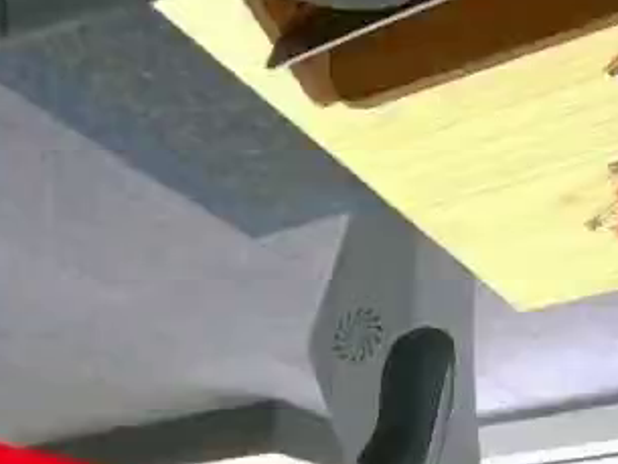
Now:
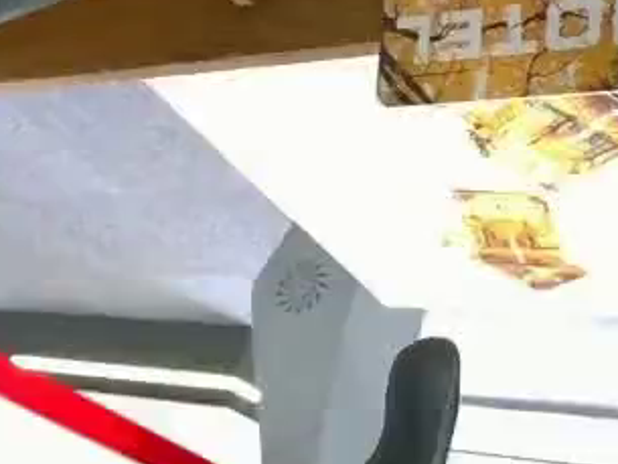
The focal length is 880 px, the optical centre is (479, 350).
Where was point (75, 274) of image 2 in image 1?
[94, 392]
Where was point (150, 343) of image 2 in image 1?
[181, 441]
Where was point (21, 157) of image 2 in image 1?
[22, 288]
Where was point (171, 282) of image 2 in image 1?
[190, 375]
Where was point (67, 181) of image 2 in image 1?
[72, 300]
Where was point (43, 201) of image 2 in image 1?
[51, 327]
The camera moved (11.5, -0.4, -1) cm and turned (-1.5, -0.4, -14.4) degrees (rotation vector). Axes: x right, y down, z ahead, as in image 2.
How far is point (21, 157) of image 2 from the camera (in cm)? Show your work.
Match in image 1: (22, 288)
Lens distortion: small
Corrected for the turn = (22, 288) rotated by (1.5, 0.4, 14.4) degrees = (61, 154)
Shift in x = 61 - 21 = 40 px
Pixels from centre = 61 - 479 = -418 px
Depth = (focal length · move right - pixels from centre · move ahead) / shift = (880 · 11.5 - (-418) · (-1)) / 40 = (10120 - 418) / 40 = 9702 / 40 = 242.6 cm
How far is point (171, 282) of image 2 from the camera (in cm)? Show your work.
Match in image 1: (190, 375)
Lens distortion: small
Corrected for the turn = (190, 375) rotated by (1.5, 0.4, 14.4) degrees = (202, 280)
Shift in x = 202 - 171 = 31 px
Pixels from centre = 202 - 479 = -277 px
Depth = (focal length · move right - pixels from centre · move ahead) / shift = (880 · 11.5 - (-277) · (-1)) / 31 = (10120 - 277) / 31 = 9843 / 31 = 317.5 cm
